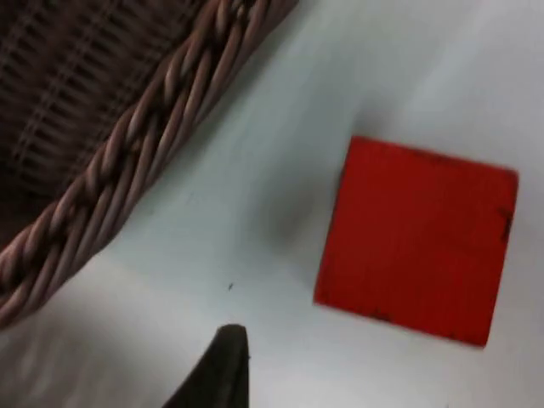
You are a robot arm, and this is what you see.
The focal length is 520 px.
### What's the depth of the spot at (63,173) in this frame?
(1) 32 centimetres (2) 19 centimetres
2

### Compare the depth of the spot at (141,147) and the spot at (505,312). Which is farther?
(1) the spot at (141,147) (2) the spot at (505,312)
2

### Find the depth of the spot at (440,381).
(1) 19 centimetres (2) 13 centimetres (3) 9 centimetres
1

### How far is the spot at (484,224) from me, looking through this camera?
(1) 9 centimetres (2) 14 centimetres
2

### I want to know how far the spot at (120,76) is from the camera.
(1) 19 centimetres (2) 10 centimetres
1

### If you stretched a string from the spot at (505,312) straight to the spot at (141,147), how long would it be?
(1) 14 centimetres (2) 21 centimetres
1

